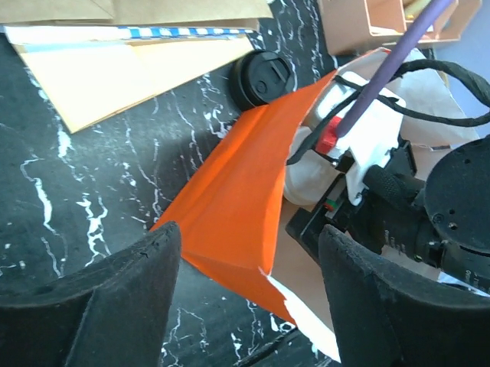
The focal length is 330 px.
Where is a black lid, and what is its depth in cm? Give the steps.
Position in the image: (262, 80)
Edges: (231, 92), (287, 63)
Span in pixels = √((287 - 231)² + (92 - 63)²) = 63 px
Real span ≈ 9.1 cm
Distance = focal length × real span / span in pixels = 330 × 9.1 / 63 = 47.7 cm
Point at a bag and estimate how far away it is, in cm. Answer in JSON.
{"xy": [231, 212], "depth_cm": 24.1}
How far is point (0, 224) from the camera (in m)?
0.331
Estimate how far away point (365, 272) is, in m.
0.086
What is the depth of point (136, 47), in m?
0.391
